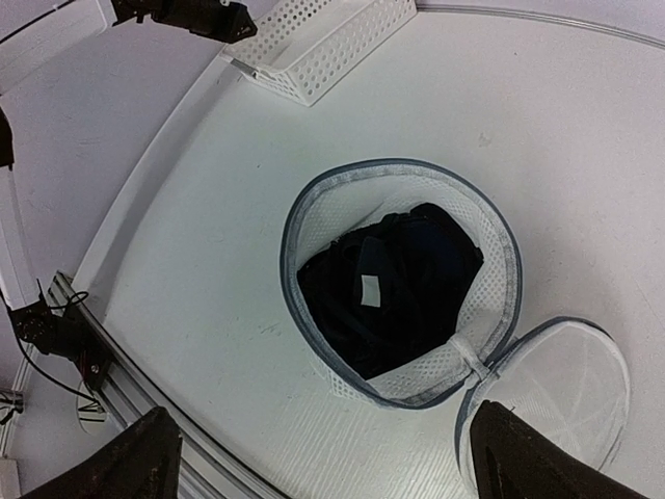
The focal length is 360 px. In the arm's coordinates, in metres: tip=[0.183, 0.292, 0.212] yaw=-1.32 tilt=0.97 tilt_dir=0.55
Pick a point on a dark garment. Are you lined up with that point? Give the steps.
Dark garment: at (423, 260)
Where the gripper would land if it went straight down: (429, 414)
Gap right in the image ≈ 0.015 m
Gap up in the image ≈ 0.116 m
Image right, in the arm's axes = (cos(yaw), sin(yaw)) = (cos(-1.32), sin(-1.32)) = (0.248, -0.969)
Image up, in the arm's axes = (-sin(yaw), cos(yaw)) = (0.969, 0.248)
Move = gap right * image right + gap up * image up = 0.015 * (0.248, -0.969) + 0.116 * (0.969, 0.248) = (0.116, 0.014) m
Goal = tip + move = (0.183, 0.292) + (0.116, 0.014) = (0.299, 0.306) m
Distance to move = sqrt(0.116^2 + 0.014^2) = 0.117 m
Lined up (within 0.02 m)? 0.117 >= 0.02, so no
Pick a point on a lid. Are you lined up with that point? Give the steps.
Lid: at (562, 376)
Where the gripper would land if it went straight down: (429, 414)
Gap right in the image ≈ 0.106 m
Gap up in the image ≈ 0.013 m
Image right, in the arm's axes = (cos(yaw), sin(yaw)) = (cos(-1.32), sin(-1.32)) = (0.248, -0.969)
Image up, in the arm's axes = (-sin(yaw), cos(yaw)) = (0.969, 0.248)
Move = gap right * image right + gap up * image up = 0.106 * (0.248, -0.969) + 0.013 * (0.969, 0.248) = (0.039, -0.099) m
Goal = tip + move = (0.183, 0.292) + (0.039, -0.099) = (0.222, 0.193) m
Distance to move = sqrt(0.039^2 + (-0.099)^2) = 0.106 m
Lined up (within 0.02 m)? 0.106 >= 0.02, so no
